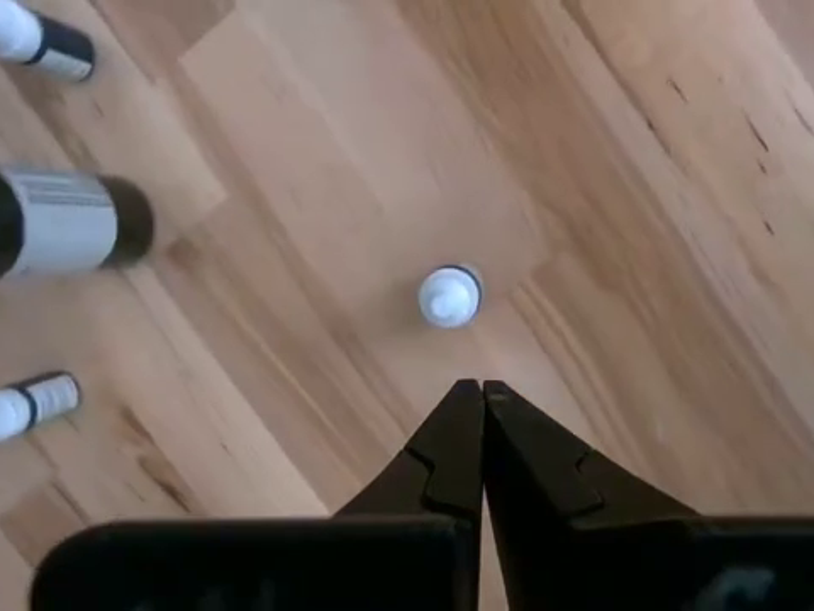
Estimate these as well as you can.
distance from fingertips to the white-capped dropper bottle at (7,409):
7.1 in
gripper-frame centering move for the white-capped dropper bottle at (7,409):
left by 6.3 in; down by 1.8 in
